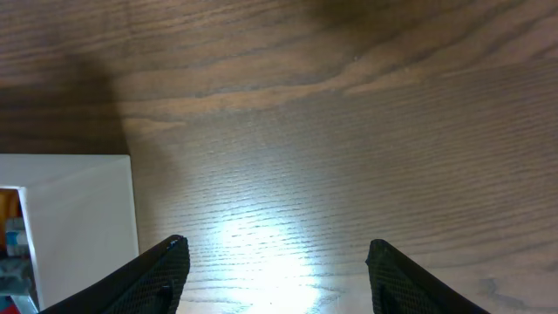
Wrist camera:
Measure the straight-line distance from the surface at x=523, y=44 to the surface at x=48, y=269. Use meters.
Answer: roughly 0.365 meters
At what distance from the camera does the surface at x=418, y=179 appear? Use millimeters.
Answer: 239 millimeters from the camera.
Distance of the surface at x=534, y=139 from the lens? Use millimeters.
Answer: Estimated at 224 millimeters.
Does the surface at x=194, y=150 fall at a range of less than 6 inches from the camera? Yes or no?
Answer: No.
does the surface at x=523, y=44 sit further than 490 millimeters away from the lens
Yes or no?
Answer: No.
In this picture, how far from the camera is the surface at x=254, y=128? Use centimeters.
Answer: It's 24.5 centimeters away.
